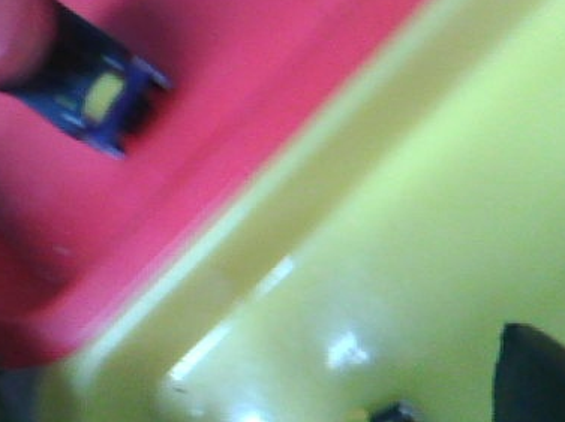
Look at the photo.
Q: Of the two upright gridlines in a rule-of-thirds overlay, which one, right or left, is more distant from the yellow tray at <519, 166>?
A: left
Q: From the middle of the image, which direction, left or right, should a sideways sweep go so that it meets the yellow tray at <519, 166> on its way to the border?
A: right
